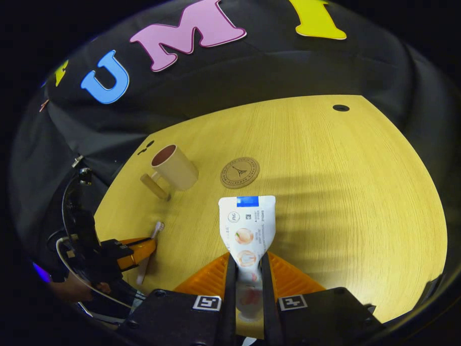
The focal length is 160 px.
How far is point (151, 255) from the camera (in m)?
0.29
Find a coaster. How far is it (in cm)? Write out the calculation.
Position in the image: (240, 172)
Edge pixels: (221, 182), (257, 163)
Apparent span = √((257 − 221)² + (182 − 163)²) = 41 px
True span ≈ 9.4 cm
Depth = focal length × true span / apparent span = 160 × 9.4 / 41 = 36.7 cm
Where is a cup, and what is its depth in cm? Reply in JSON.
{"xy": [173, 167], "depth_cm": 33.1}
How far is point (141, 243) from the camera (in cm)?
26.6
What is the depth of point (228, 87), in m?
0.50
